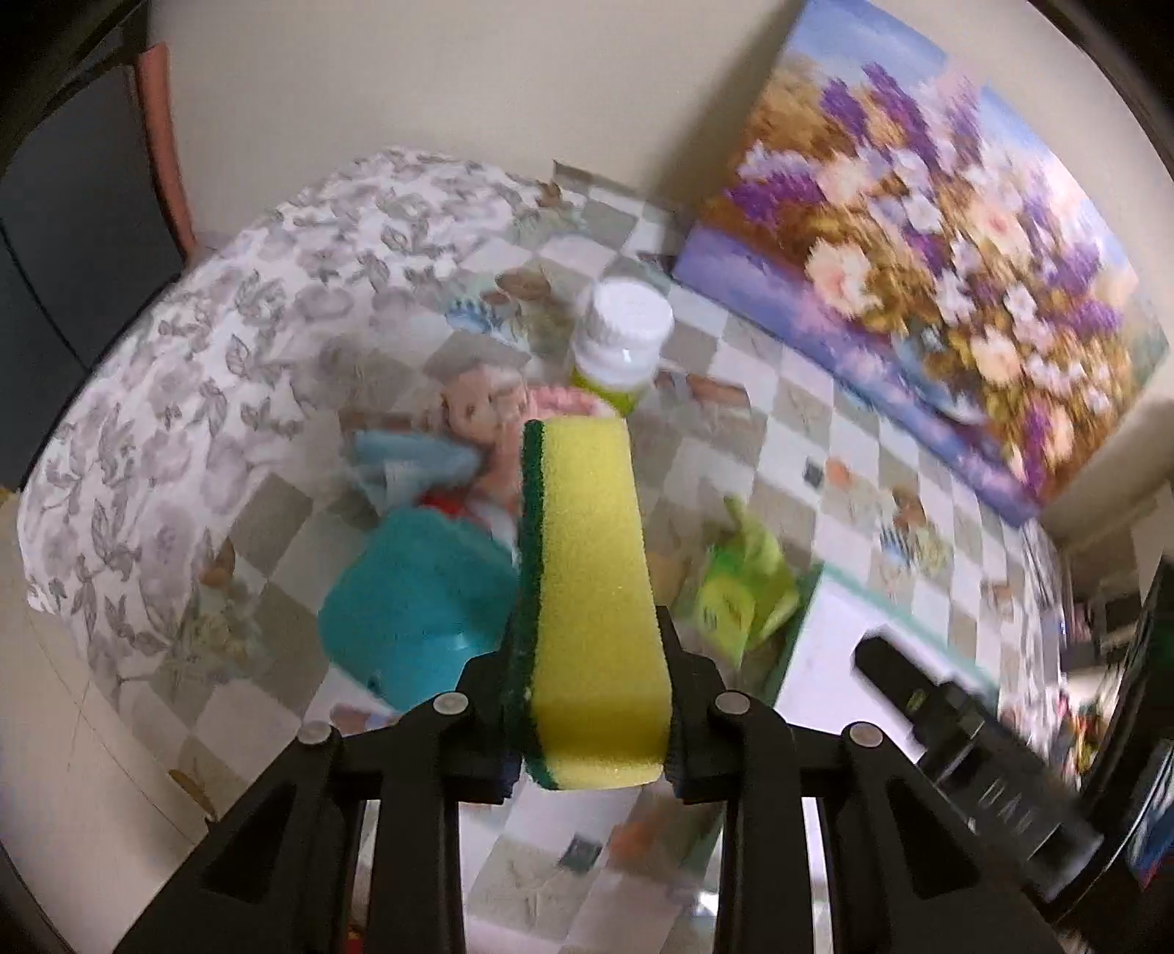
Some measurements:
grip width for the yellow sponge: 27 millimeters
distance between the flower painting at <907, 223> and the teal cloth at <430, 594>: 487 millimeters
the teal cloth at <430, 594> observed depth: 171 millimeters
deeper object, the flower painting vs the yellow sponge: the flower painting
